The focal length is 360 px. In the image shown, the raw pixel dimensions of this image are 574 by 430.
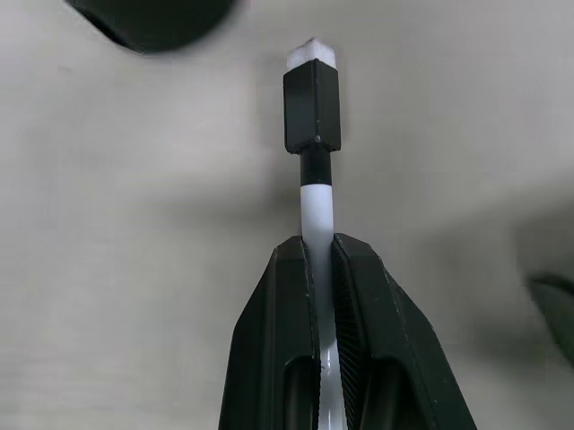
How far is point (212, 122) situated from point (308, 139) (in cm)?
4.2

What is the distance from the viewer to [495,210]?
0.10 metres

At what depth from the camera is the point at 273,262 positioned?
0.259ft

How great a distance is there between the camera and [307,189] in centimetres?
9.6

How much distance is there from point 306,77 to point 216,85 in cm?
3.9

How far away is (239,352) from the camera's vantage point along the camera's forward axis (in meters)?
0.06

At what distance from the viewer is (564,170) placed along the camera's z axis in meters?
0.10

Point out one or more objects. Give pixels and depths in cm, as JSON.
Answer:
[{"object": "white marker", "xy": [315, 206], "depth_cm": 9.5}]

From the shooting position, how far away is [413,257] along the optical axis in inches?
4.12

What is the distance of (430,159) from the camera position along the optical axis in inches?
4.29

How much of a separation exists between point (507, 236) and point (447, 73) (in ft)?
0.18

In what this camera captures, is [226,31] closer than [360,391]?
No

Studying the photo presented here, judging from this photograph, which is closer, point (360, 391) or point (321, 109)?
point (360, 391)

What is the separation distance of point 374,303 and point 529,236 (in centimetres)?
6.8

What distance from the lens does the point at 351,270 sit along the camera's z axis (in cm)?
7.3

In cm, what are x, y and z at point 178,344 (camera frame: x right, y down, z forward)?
(-3.4, 4.0, 10.9)

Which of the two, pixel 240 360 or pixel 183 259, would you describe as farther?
pixel 183 259

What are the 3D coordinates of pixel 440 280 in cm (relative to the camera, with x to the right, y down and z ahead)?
(4.6, 1.9, 10.3)
